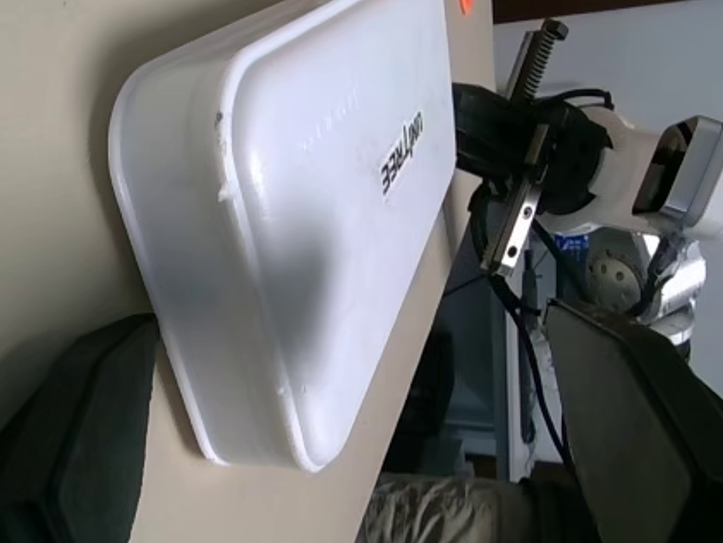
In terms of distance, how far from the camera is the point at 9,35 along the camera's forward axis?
0.106 m

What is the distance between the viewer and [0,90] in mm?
105

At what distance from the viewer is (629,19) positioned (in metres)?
2.205

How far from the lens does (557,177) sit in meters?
0.448

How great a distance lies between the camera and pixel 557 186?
45.1 centimetres
